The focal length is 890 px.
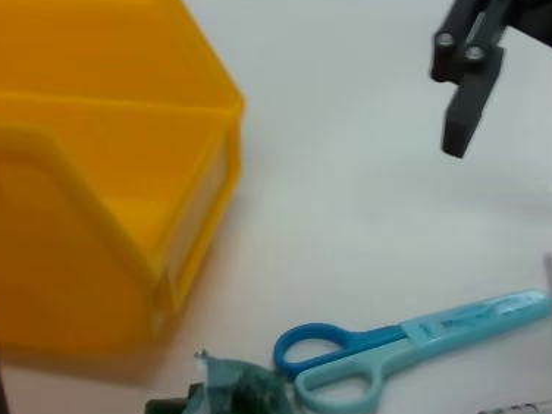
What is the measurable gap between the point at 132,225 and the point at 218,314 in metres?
0.080

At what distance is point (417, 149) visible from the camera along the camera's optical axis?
51.3 centimetres

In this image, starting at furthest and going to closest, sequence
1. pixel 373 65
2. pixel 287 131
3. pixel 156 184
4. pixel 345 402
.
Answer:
pixel 373 65, pixel 287 131, pixel 156 184, pixel 345 402

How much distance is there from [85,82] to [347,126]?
0.170 metres

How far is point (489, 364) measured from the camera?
0.371 metres

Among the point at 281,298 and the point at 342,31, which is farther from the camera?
the point at 342,31

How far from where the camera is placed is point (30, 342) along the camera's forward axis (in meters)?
0.376

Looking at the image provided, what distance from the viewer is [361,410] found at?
34.3cm

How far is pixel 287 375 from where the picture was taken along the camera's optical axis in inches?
14.20

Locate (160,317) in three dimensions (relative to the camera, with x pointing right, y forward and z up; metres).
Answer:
(-0.045, 0.350, -0.044)

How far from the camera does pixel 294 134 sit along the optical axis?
1.743 ft

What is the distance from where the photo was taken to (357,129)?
0.534 meters

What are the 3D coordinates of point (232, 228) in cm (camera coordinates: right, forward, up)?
(-2.2, 45.3, -1.1)

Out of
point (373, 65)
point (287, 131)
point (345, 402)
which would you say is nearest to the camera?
point (345, 402)

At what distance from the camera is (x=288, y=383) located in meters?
0.361

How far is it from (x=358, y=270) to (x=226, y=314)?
0.068 m

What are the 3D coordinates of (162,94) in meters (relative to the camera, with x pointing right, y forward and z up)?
(-0.056, 0.433, 0.055)

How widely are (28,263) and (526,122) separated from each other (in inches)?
12.53

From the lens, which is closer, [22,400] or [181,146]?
[22,400]

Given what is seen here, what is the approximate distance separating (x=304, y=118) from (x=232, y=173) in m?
0.122

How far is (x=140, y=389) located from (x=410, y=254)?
0.148m

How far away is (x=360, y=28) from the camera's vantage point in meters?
0.659

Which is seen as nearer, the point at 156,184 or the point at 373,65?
the point at 156,184
